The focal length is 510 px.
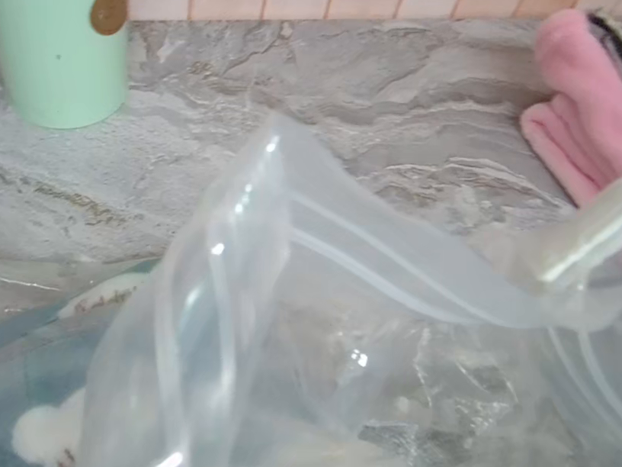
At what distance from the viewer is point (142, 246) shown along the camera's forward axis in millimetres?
322

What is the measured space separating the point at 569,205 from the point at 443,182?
3.56 inches

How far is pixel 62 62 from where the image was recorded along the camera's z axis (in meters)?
0.32

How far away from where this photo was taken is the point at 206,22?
477 mm

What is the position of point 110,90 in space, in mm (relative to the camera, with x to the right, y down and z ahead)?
(-152, -102, 368)

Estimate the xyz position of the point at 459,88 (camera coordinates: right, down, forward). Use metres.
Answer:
(0.117, -0.116, 0.503)

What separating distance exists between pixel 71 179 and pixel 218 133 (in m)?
0.12

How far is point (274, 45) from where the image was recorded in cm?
48.0

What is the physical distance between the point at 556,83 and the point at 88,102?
1.137 ft

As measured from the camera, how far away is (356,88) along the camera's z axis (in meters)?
0.47

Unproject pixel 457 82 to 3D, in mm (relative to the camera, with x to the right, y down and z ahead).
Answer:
(116, -122, 506)

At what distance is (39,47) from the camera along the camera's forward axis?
12.35 inches

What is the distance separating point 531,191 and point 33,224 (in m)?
0.36

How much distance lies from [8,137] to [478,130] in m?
0.37

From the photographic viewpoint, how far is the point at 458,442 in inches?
12.39

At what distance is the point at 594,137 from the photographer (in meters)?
0.43

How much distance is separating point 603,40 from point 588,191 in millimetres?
100

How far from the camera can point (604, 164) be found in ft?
1.42
